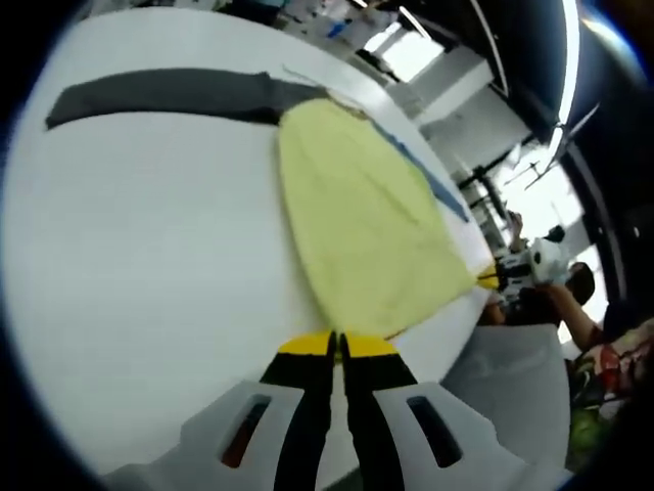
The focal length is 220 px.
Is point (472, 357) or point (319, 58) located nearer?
point (472, 357)

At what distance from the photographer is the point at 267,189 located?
16.8cm

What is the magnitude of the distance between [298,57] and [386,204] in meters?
0.519

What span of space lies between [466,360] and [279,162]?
352 mm

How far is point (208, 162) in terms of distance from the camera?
0.143 m

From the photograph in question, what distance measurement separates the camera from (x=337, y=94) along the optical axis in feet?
1.319

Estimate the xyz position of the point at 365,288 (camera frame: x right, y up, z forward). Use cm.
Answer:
(2.5, -4.1, 18.1)

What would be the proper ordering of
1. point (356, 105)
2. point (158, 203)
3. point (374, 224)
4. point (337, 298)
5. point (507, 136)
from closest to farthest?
point (158, 203), point (337, 298), point (374, 224), point (356, 105), point (507, 136)

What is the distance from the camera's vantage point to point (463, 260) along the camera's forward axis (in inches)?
15.08

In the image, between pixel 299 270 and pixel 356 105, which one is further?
pixel 356 105

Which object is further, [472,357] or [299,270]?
[472,357]

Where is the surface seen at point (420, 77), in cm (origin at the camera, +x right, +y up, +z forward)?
(167.9, 323.3, 315.6)

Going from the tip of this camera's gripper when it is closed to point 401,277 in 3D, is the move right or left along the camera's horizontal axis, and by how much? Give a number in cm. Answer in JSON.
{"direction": "right", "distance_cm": 7.1}

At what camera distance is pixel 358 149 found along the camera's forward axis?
11.79 inches

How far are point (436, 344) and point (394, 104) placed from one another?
3.405 feet

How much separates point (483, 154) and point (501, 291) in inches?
174.11

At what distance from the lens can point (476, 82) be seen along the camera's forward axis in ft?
8.745

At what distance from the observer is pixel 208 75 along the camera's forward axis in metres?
0.188

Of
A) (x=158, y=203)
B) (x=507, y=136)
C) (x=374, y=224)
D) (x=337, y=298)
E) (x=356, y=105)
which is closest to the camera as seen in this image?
(x=158, y=203)

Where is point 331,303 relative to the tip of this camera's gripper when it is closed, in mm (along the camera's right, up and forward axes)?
(0, 5, 30)

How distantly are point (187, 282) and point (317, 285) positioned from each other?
0.089 meters

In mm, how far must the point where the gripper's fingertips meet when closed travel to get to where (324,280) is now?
42

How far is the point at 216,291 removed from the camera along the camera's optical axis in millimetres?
110

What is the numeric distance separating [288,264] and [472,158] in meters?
4.702

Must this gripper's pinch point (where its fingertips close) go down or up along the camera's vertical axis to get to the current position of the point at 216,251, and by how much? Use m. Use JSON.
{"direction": "up", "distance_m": 0.044}

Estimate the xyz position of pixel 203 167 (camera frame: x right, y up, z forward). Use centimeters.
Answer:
(-10.2, 5.7, 13.9)

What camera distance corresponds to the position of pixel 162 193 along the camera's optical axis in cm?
10.9
